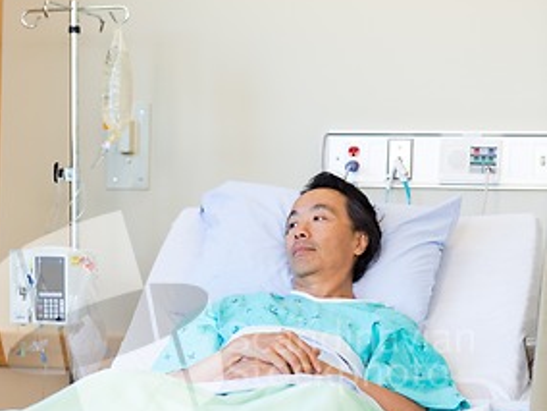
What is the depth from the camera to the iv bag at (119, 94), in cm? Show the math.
Edge pixels: (119, 26), (112, 146)
Real span across the line of sight ≈ 34.4 cm
Span in pixels = √((119 − 112)² + (146 − 26)²) = 120 px
Focal length ≈ 1180 px
Distance = focal length × real span ÷ span in pixels = 1180 × 34.4 ÷ 120 = 338.3 cm
